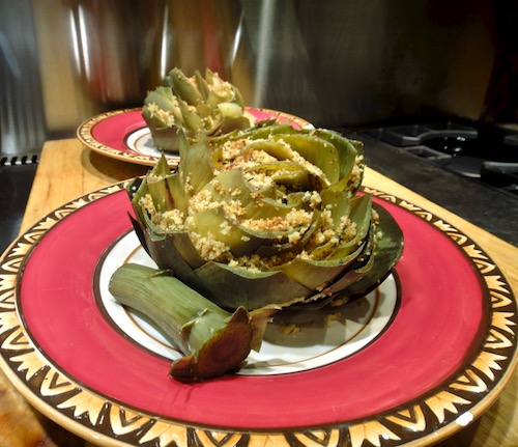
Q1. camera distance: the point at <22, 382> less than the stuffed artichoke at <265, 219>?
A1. Yes

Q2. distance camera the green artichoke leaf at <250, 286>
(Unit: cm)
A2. Somewhere near 36.9cm.

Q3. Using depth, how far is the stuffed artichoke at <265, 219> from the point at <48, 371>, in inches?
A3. Roughly 5.1in.

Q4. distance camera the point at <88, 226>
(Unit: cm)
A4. About 46.6cm from the camera.

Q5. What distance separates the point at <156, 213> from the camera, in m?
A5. About 0.401m.

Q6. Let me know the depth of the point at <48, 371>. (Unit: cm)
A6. 33.8cm, roughly.

